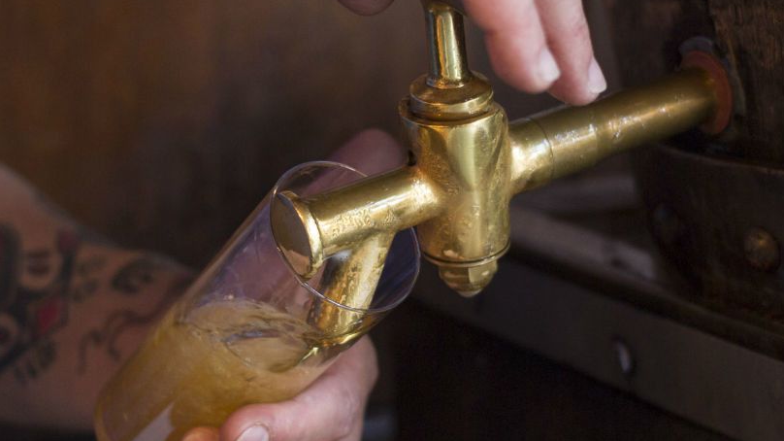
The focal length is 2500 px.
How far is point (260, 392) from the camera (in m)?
0.949
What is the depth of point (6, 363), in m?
1.196
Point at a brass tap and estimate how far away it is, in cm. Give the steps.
Position in the image: (476, 158)
Opposite edges: (278, 240), (711, 57)
Apparent span = sqrt((711 - 278)**2 + (240 - 57)**2) = 470 px
True span ~ 16.3 cm
Distance = focal length * true span / apparent span = 2500 * 16.3 / 470 = 86.7 cm
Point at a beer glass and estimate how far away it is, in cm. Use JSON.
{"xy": [248, 332], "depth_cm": 93.2}
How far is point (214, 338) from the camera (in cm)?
93.9
